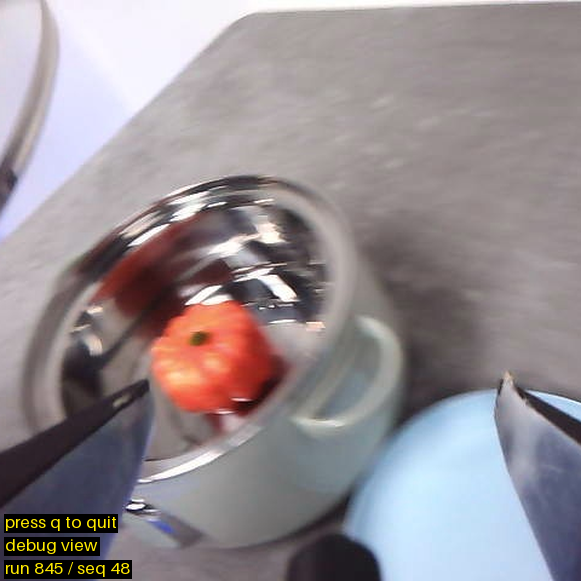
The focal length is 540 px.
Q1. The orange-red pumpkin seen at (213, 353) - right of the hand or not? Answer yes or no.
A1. No

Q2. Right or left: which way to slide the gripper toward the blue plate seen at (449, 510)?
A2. Right

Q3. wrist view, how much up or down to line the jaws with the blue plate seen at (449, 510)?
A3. 18.3 cm down

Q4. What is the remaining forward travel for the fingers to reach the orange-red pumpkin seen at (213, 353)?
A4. ~20.1 cm

